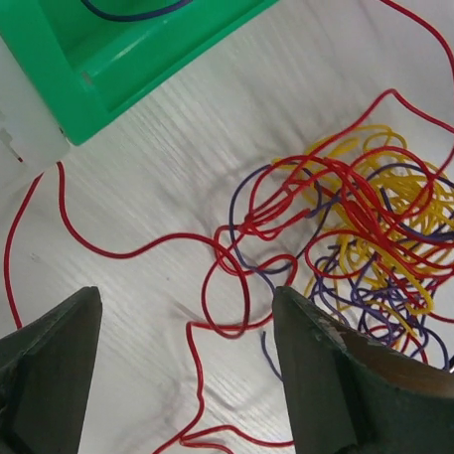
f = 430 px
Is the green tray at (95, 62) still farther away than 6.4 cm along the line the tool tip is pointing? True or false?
false
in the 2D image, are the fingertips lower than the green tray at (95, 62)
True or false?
true
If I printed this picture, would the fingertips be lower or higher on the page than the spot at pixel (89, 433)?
higher
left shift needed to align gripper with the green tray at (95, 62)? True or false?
true
